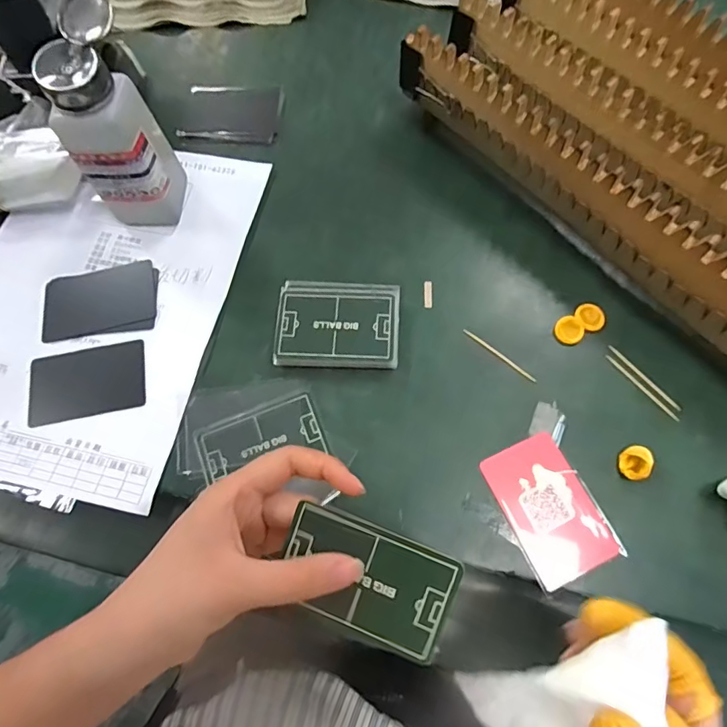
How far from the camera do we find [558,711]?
19.4 cm

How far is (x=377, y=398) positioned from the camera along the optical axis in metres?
0.346

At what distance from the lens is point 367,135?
0.429 metres

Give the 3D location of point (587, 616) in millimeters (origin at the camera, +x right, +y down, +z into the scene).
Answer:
(100, 112, 214)

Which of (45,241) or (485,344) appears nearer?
(485,344)

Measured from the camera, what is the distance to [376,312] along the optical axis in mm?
351

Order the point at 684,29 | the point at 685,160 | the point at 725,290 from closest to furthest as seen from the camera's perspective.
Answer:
the point at 725,290 → the point at 685,160 → the point at 684,29

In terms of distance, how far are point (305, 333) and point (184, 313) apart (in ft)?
0.335

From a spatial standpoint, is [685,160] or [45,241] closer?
[685,160]

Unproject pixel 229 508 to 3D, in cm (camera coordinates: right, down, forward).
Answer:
(-6.6, 7.1, 23.7)

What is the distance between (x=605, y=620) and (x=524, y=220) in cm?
29.5

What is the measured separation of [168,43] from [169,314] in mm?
307

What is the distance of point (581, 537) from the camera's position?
30.6 centimetres

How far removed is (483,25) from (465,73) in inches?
2.50

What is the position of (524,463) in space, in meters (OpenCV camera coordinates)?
(0.108, 0.067, 0.323)

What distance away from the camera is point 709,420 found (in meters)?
0.331

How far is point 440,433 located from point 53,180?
37.7cm

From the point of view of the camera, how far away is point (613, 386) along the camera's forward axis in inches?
13.34

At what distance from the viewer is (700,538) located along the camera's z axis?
0.996ft

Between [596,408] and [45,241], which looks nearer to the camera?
[596,408]

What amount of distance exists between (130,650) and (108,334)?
23.6cm

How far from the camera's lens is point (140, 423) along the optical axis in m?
0.343

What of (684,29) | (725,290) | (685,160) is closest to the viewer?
(725,290)
